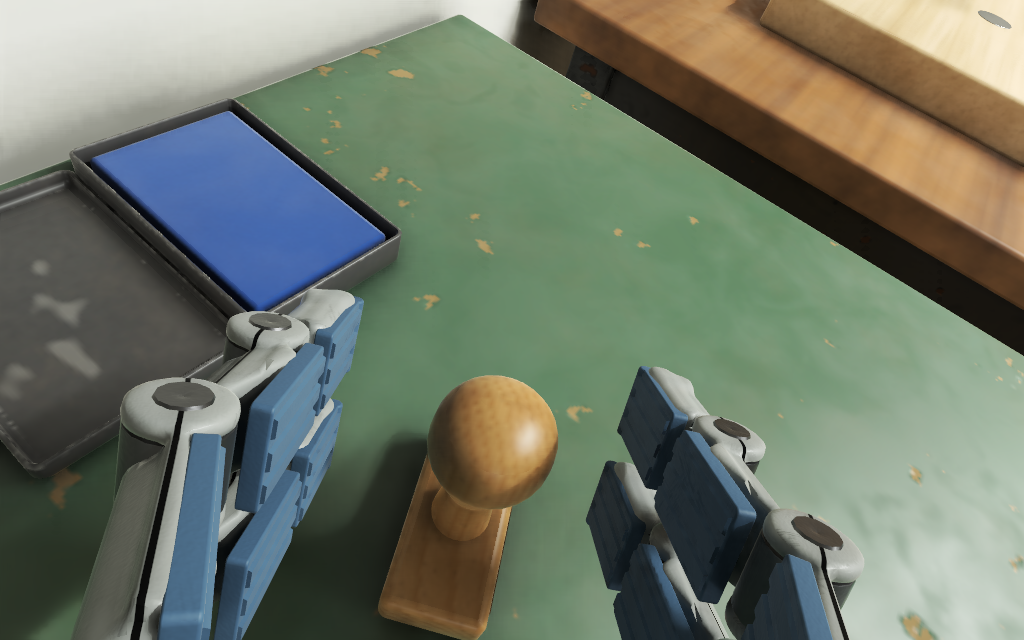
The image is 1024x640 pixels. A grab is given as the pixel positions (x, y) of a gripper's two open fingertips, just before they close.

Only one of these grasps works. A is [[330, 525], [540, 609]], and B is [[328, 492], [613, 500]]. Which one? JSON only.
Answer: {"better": "B", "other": "slips"}

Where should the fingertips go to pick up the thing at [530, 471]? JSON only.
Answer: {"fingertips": [[385, 431], [570, 517]]}

